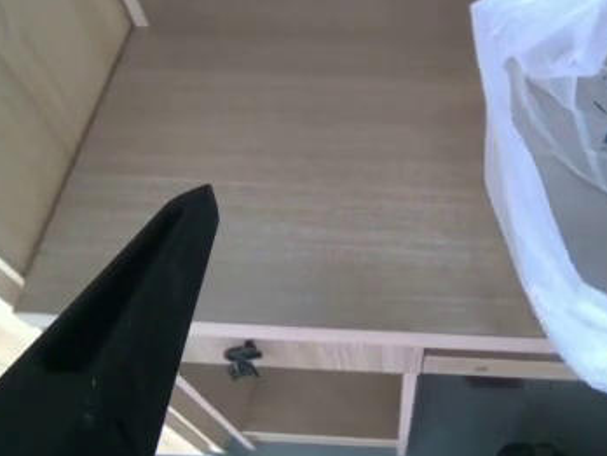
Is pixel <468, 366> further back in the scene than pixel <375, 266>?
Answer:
yep
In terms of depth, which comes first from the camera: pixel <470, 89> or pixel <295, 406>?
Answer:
Looks like pixel <470, 89>.
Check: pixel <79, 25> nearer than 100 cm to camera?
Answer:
yep
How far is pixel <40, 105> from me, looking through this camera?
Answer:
50.5 cm or so.
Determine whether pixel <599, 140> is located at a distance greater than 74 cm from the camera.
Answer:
nope
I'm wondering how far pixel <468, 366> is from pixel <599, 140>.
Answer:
I get 24.1 cm.
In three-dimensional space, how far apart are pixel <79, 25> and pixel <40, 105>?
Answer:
I get 9.6 cm.
